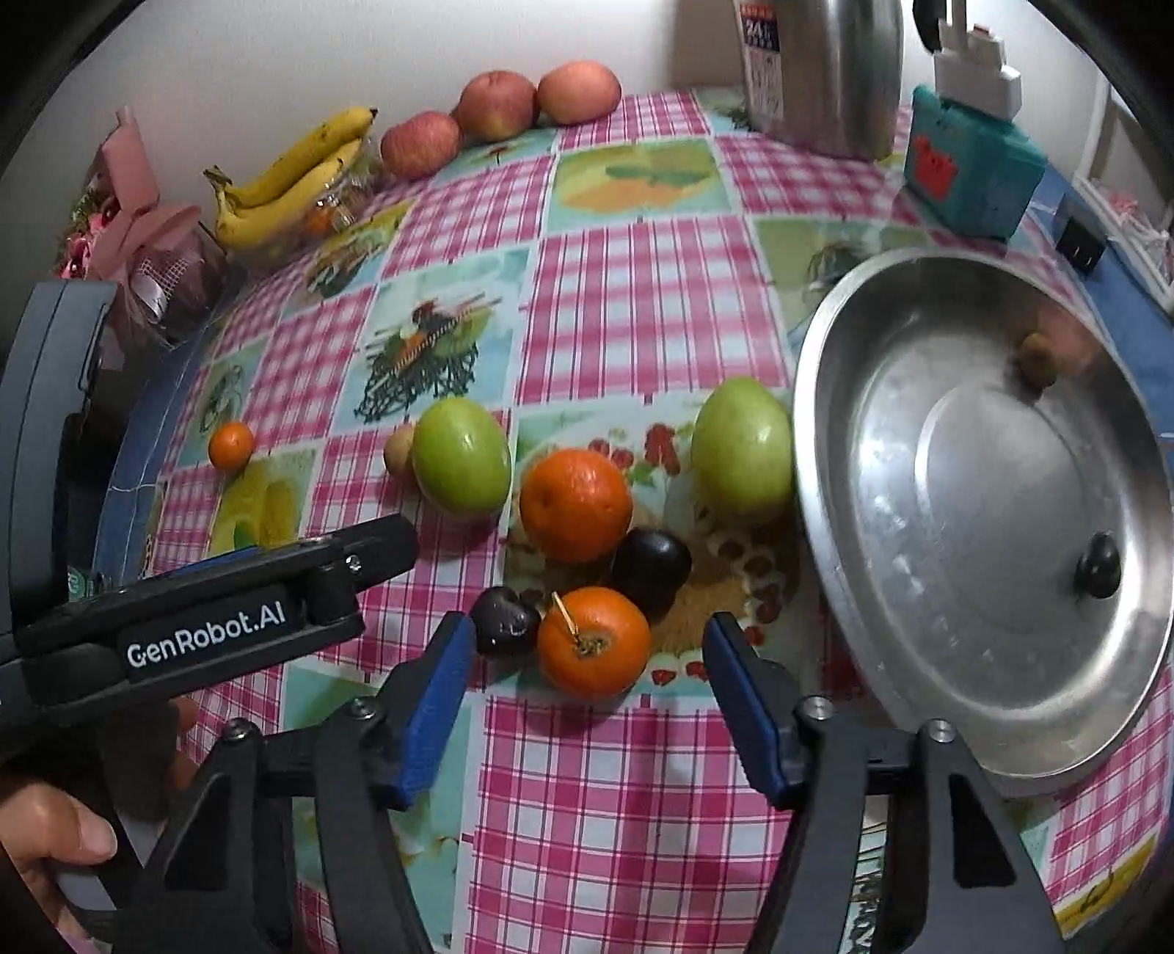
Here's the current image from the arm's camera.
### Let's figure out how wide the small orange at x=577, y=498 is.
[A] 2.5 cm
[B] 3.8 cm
[B] 3.8 cm

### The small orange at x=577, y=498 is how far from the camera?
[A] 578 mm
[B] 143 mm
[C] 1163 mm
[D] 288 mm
[B] 143 mm

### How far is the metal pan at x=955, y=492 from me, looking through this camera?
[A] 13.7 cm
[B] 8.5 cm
[A] 13.7 cm

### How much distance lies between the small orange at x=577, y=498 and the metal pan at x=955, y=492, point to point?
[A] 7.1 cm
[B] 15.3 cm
[B] 15.3 cm

